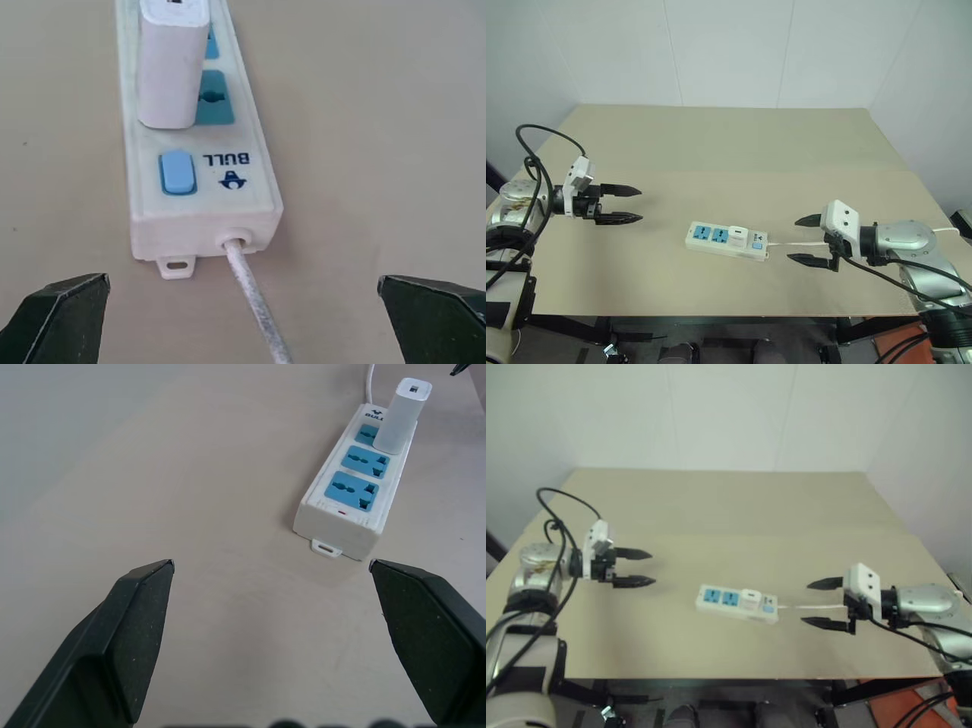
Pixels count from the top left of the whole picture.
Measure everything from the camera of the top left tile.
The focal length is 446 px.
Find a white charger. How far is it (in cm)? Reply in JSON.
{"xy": [169, 58], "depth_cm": 14.7}
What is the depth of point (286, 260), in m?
0.191
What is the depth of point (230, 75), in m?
0.197
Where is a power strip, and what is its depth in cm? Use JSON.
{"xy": [205, 200], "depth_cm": 16.1}
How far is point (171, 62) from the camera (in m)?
0.148
